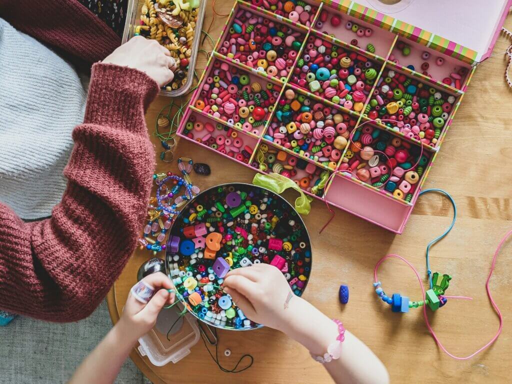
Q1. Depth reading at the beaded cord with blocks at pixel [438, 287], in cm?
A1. 70.4

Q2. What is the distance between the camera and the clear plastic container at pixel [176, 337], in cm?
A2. 70.0

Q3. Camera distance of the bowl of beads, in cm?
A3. 71.1

